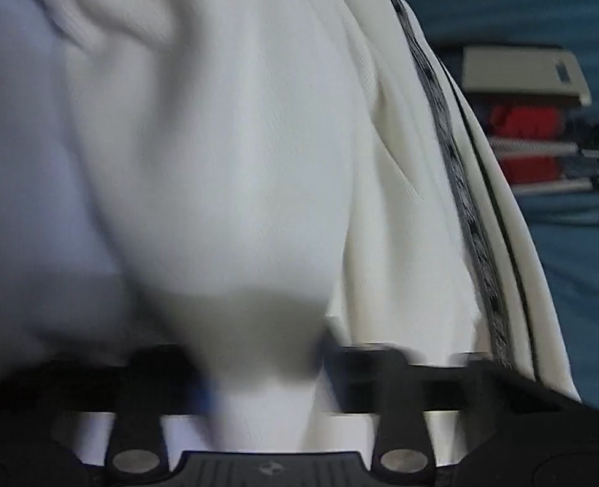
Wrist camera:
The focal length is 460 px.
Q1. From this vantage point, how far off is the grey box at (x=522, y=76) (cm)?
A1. approximately 113 cm

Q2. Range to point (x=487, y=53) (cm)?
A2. approximately 127 cm

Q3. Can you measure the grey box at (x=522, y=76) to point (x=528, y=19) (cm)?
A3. approximately 45 cm

